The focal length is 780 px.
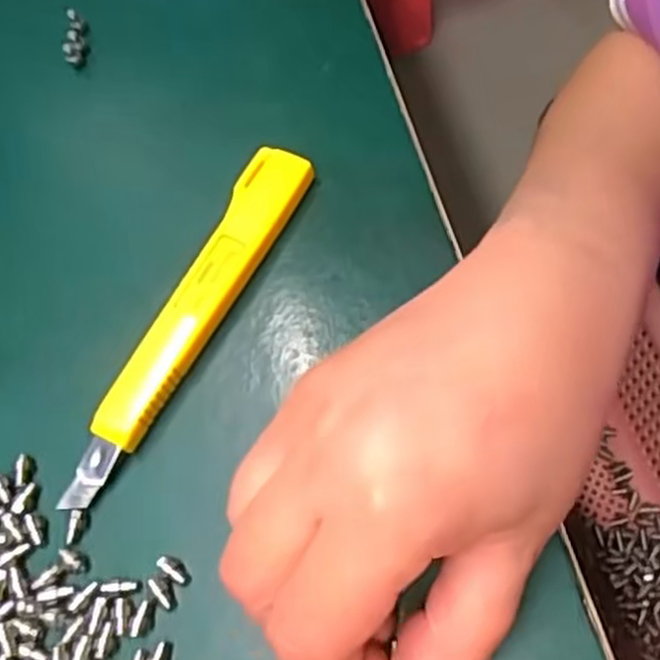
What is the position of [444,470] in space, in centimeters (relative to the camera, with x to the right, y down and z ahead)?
(2.6, 3.2, 17.6)

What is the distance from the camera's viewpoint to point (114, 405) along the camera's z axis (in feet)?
0.85

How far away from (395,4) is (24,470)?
1118 mm

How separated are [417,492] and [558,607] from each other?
7.8 centimetres

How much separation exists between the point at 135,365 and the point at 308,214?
0.255 feet

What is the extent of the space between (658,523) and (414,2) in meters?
1.04

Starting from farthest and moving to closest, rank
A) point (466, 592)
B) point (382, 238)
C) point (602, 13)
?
point (602, 13) > point (382, 238) > point (466, 592)

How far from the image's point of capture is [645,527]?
0.37m

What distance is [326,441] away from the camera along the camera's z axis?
18.6 centimetres

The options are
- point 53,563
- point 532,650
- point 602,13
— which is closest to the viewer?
point 532,650

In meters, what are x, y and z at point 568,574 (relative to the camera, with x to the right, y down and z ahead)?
(0.069, 0.071, 0.222)

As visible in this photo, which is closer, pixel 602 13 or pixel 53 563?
pixel 53 563

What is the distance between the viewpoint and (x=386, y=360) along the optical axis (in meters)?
0.20

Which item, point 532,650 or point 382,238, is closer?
point 532,650

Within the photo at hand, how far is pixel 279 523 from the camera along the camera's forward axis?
0.628ft

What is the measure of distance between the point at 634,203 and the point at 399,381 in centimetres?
9.7

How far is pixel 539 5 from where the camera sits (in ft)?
4.15

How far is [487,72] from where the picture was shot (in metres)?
1.31

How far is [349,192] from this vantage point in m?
0.28

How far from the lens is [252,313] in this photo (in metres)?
0.27

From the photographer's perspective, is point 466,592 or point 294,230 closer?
point 466,592

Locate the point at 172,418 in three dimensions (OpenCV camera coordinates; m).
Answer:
(-0.049, 0.028, 0.262)

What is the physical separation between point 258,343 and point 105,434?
54 millimetres
